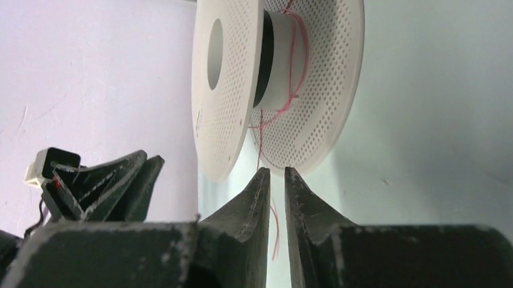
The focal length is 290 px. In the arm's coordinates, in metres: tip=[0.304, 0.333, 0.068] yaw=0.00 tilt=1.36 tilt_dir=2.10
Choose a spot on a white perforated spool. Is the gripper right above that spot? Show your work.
White perforated spool: at (300, 136)
Where the gripper would land: (359, 174)
Gap right in the image ~ -0.064 m
Gap up in the image ~ 0.030 m
Image right, in the arm's axes = (cos(yaw), sin(yaw)) = (cos(0.00), sin(0.00)) = (1.000, 0.000)
Image up, in the arm's axes = (-sin(yaw), cos(yaw)) = (0.000, 1.000)
Move = gap right * image right + gap up * image up = -0.064 * (1.000, 0.000) + 0.030 * (0.000, 1.000) = (-0.064, 0.030) m
New position = tip + move = (0.304, 0.333) + (-0.064, 0.030) = (0.240, 0.363) m
Length of the move = sqrt((-0.064)**2 + 0.030**2) = 0.071 m
Lined up (within 0.02 m)? 0.071 >= 0.02, so no
